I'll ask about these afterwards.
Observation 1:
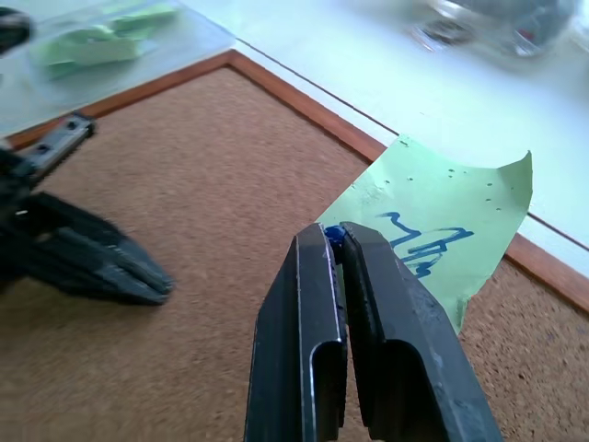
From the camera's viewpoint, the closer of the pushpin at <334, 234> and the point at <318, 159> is the pushpin at <334, 234>.
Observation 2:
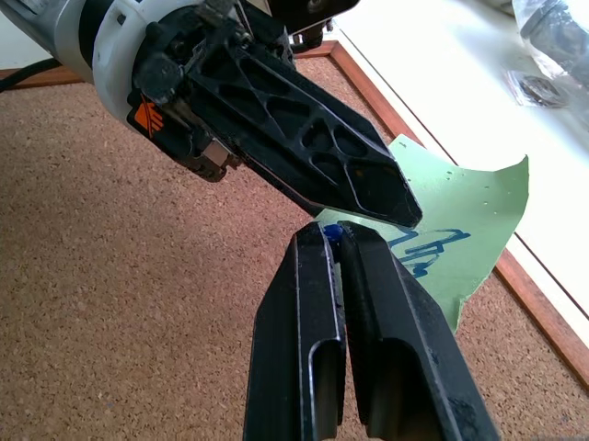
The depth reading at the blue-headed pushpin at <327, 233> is 8.7 cm.
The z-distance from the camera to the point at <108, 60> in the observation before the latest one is 30.1 cm.
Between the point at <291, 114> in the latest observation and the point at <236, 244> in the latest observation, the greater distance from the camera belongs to the point at <236, 244> in the latest observation.
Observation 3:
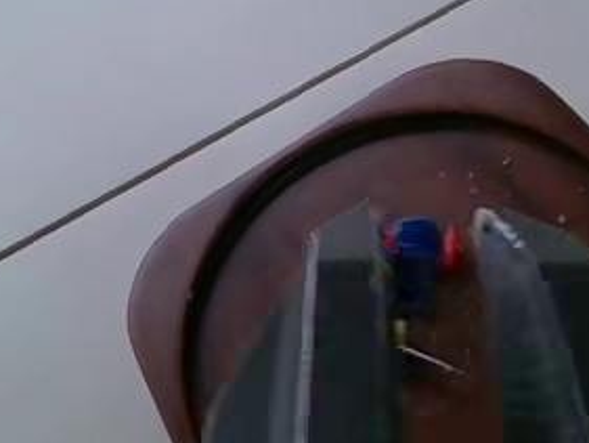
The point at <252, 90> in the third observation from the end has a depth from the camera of 29.3 cm.
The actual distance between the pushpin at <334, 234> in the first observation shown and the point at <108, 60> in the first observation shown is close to 30.1 cm.
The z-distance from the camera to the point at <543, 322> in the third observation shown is 7.5 cm.
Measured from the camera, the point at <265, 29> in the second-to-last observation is 11.8 cm away.
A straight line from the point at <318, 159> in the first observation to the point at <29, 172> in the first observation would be 15.9 cm long.
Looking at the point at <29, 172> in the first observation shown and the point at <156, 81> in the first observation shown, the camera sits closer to the point at <29, 172> in the first observation shown.
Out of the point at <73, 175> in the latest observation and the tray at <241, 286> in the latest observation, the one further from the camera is the point at <73, 175> in the latest observation.
